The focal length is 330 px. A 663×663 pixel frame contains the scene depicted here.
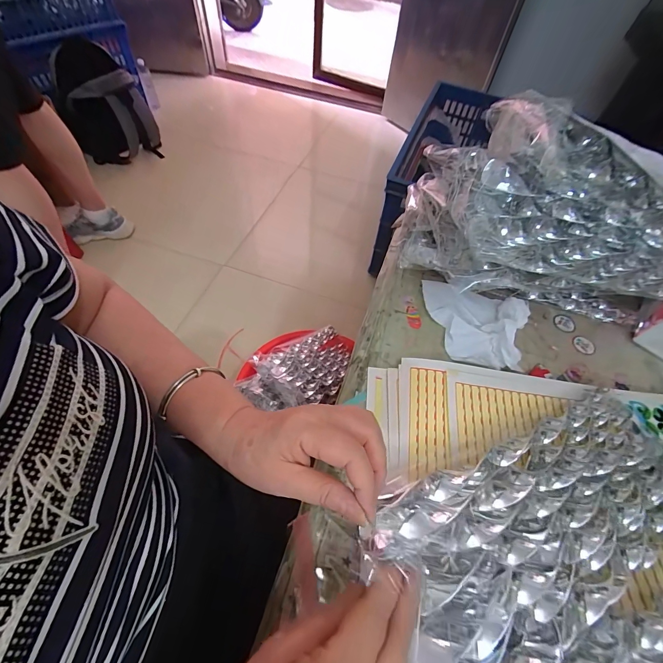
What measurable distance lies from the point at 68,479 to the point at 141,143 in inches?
78.22

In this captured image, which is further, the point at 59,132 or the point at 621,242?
the point at 59,132

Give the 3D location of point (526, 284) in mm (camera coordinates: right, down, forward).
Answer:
(228, -55, 380)

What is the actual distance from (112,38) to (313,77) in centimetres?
131.1

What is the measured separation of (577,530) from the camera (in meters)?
0.256

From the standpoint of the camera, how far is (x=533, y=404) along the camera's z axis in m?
0.339

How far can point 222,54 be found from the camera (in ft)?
7.132

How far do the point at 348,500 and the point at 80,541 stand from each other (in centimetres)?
14.1

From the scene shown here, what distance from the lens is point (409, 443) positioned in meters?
0.313

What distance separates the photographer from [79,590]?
15.0cm

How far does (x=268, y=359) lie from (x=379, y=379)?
498mm

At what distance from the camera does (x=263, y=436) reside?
22.3cm

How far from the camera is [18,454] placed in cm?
14.4

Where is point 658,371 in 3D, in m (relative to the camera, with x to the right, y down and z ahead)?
(0.392, 0.048, 0.391)

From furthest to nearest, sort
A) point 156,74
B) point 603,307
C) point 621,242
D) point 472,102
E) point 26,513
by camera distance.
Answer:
point 156,74 → point 472,102 → point 603,307 → point 621,242 → point 26,513

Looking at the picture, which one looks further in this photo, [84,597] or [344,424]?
[344,424]

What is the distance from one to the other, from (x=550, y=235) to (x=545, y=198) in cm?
4.0

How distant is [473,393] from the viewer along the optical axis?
13.47 inches

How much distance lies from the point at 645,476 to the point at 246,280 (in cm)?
118.6

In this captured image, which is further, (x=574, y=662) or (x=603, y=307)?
(x=603, y=307)

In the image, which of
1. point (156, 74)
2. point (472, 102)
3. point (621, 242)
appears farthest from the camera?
point (156, 74)

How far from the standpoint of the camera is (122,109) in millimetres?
1449

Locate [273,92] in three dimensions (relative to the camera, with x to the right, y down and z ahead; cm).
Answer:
(-42.7, -175.6, 239.0)
